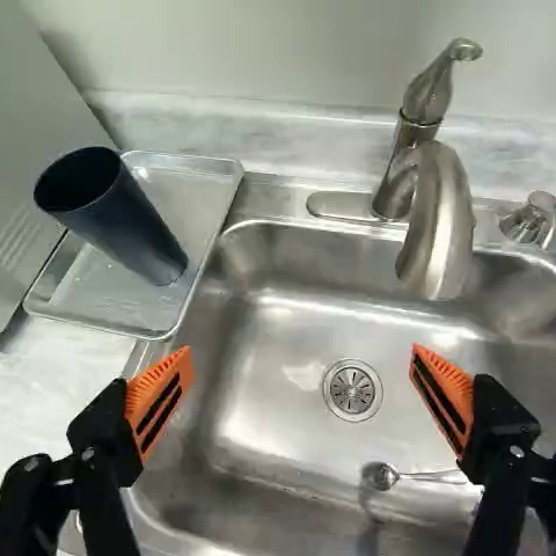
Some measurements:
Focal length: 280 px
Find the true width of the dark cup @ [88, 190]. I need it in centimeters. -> 8.0 centimeters
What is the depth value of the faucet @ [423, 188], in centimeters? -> 20.5 centimeters
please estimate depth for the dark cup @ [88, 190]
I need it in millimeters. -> 308 millimeters
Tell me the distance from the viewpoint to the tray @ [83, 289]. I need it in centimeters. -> 40.7 centimeters
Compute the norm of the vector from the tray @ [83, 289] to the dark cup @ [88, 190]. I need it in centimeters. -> 16.9 centimeters
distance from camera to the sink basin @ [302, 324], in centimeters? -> 58.1 centimeters
